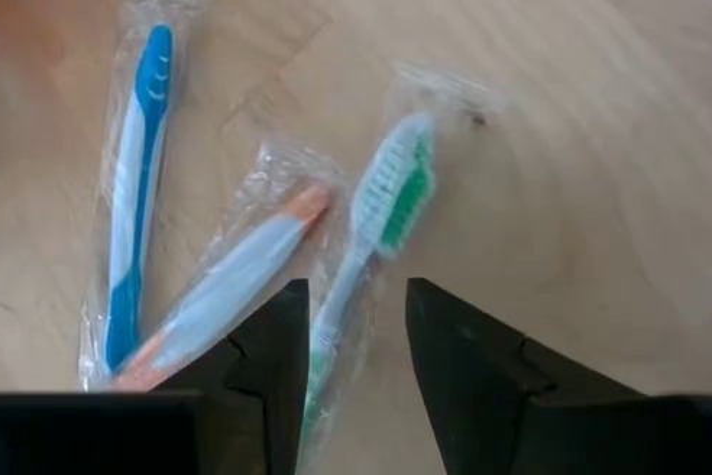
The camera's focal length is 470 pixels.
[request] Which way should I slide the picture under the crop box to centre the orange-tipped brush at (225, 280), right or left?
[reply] right
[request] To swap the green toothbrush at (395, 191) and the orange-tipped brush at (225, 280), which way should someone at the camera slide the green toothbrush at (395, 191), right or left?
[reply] left
